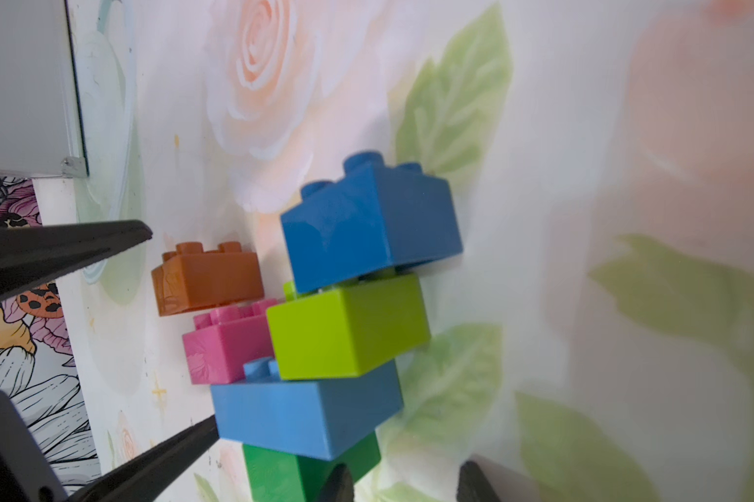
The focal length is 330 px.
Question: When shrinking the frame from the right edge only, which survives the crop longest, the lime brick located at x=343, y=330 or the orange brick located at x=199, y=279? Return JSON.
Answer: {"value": "the orange brick"}

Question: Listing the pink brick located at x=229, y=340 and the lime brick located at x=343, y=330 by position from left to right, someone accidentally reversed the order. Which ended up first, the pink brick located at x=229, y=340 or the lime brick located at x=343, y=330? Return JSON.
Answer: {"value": "the lime brick"}

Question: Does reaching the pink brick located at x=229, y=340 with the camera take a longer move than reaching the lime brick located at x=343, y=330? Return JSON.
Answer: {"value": "yes"}

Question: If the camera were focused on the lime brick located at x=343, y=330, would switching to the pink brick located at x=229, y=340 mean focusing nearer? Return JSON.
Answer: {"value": "no"}

